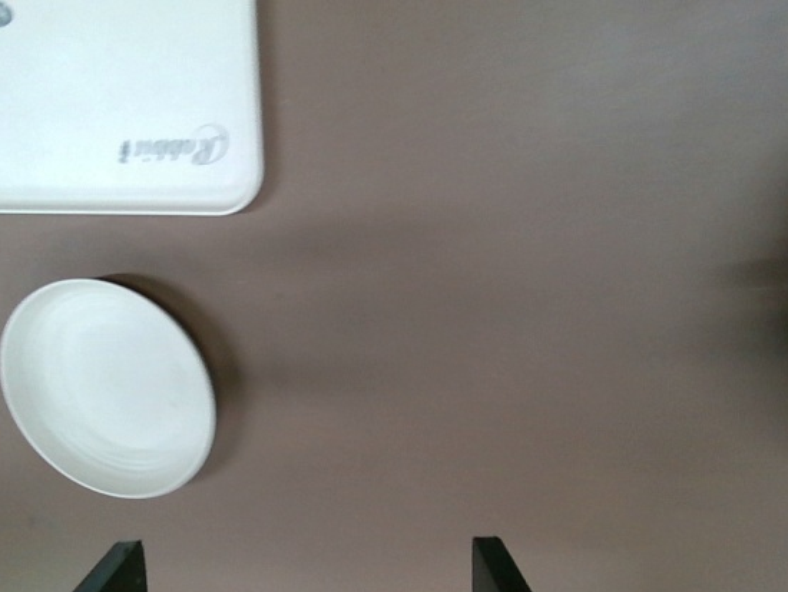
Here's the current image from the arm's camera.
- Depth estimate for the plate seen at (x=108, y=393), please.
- around 0.483 m
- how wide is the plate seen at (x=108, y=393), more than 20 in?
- no
